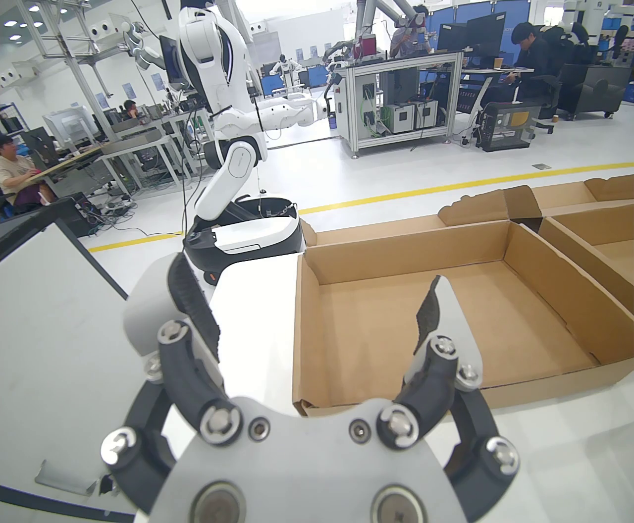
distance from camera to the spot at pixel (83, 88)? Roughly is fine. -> 275 centimeters
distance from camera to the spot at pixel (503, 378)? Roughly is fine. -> 23 centimeters
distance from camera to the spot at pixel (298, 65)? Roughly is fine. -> 459 centimeters
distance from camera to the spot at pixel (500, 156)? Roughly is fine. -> 233 centimeters
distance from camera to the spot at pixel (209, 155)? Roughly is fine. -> 122 centimeters
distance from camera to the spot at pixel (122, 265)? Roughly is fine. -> 202 centimeters
